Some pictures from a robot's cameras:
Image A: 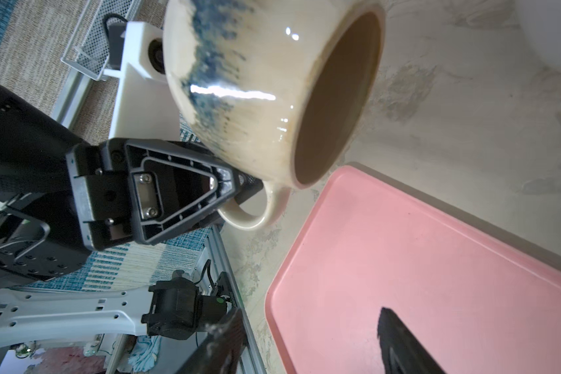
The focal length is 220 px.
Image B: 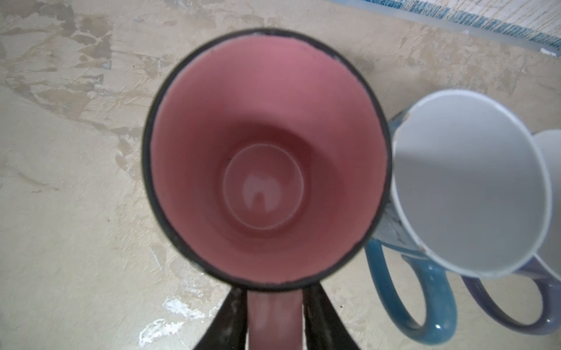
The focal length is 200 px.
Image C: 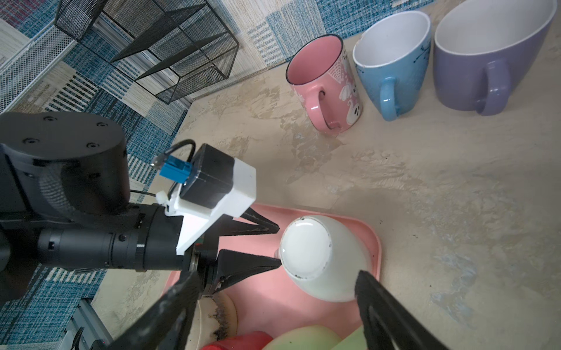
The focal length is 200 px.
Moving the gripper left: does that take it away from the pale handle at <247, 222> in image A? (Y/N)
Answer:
N
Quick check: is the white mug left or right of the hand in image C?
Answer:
right
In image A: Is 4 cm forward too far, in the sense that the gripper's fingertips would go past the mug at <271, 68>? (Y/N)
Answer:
Y
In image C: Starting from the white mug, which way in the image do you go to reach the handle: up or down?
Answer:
up
